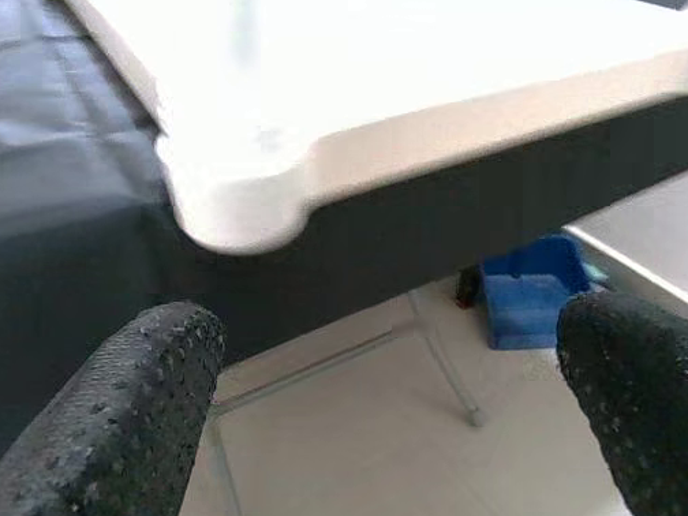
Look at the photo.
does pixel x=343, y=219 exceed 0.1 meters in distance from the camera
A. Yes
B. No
A

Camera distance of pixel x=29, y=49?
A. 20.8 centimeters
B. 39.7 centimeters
B

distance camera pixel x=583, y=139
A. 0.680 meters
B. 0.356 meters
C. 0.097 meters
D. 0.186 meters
B

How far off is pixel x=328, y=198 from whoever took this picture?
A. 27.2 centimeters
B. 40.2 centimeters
A

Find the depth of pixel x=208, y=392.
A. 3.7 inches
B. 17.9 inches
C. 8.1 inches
A

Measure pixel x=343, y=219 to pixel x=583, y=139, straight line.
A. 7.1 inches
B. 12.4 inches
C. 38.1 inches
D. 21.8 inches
A

